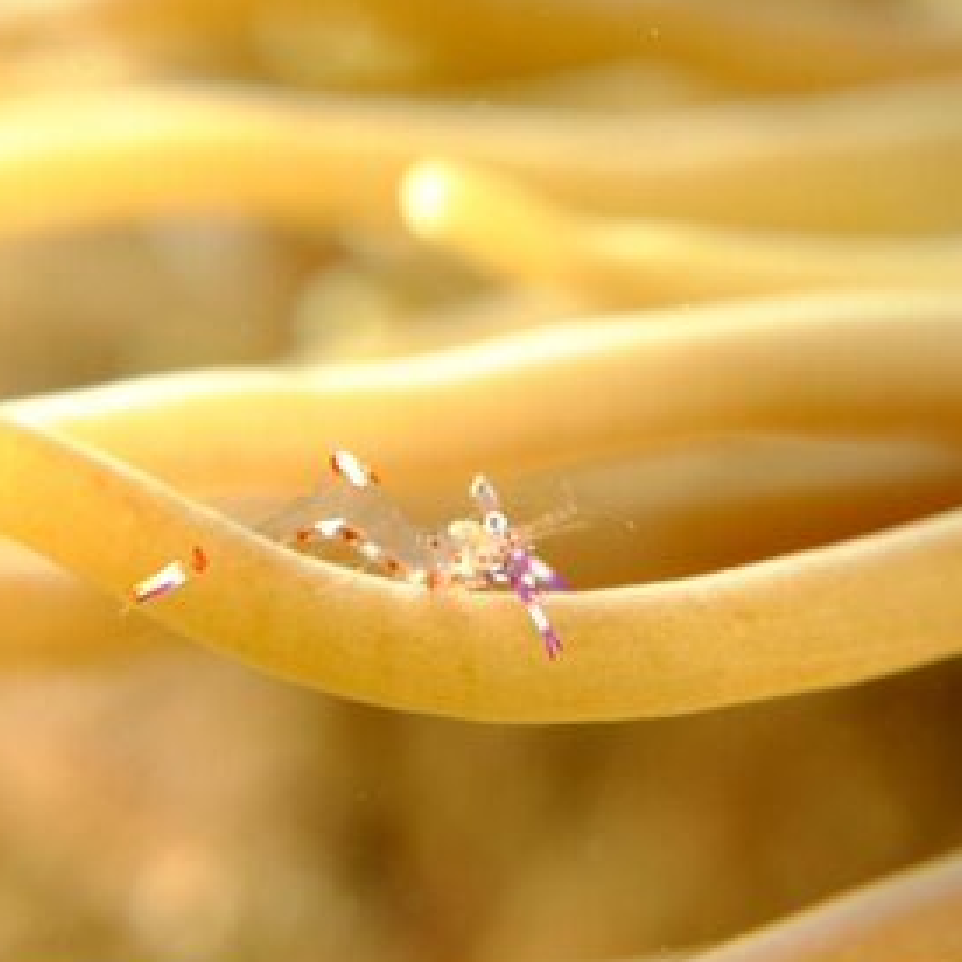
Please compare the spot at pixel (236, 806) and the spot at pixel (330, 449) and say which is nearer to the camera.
spot at pixel (330, 449)
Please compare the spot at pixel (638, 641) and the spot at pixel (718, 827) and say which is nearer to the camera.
spot at pixel (638, 641)
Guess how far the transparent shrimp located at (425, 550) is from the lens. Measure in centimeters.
17.5
